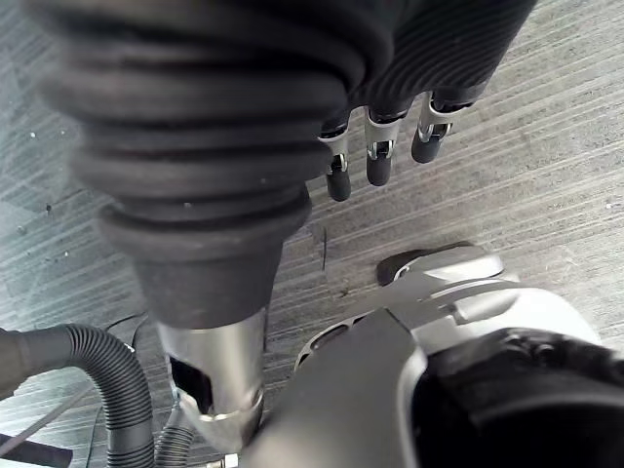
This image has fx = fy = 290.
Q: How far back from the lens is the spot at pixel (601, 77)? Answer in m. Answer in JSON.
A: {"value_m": 0.431}
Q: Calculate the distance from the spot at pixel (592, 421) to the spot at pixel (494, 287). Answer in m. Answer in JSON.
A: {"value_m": 0.061}
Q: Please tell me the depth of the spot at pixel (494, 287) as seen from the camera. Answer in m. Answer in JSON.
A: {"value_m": 0.115}
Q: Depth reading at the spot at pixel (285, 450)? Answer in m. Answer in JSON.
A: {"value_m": 0.072}
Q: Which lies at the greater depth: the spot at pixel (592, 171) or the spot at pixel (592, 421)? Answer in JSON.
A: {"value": "spot at pixel (592, 171)"}
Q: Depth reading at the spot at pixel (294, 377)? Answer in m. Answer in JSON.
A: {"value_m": 0.093}
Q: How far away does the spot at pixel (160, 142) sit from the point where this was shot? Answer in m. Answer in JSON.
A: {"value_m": 0.049}
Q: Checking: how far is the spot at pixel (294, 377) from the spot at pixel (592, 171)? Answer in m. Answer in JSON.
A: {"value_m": 0.599}
